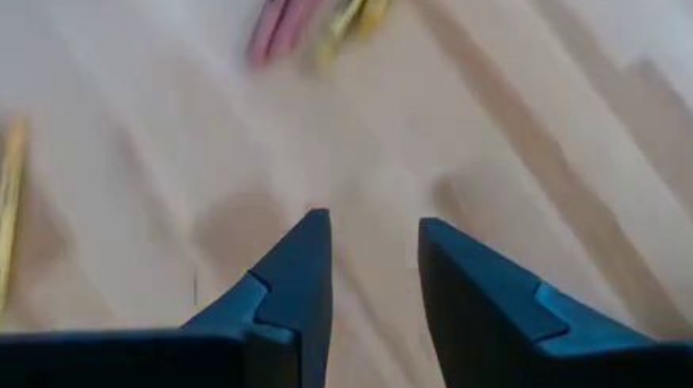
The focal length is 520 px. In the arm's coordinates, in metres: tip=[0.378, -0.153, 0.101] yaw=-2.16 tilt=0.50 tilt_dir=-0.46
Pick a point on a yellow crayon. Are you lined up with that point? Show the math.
Yellow crayon: at (10, 179)
Spot straight below the gripper: (382, 226)
Error right in the picture ≈ -0.159 m
Error up in the picture ≈ 0.019 m
Picture right, in the arm's axes = (cos(yaw), sin(yaw)) = (cos(-2.16), sin(-2.16)) = (-0.556, -0.831)
Picture up, in the arm's axes = (-sin(yaw), cos(yaw)) = (0.831, -0.556)
Move = error right × picture right + error up × picture up = -0.159 × (-0.556, -0.831) + 0.019 × (0.831, -0.556) = (0.104, 0.122) m
Target = tip + move = (0.378, -0.153) + (0.104, 0.122) = (0.482, -0.031) m
Length of the move = √(0.104² + 0.122²) = 0.160 m
Lined up (within 0.02 m)? 0.160 ≥ 0.02, so no
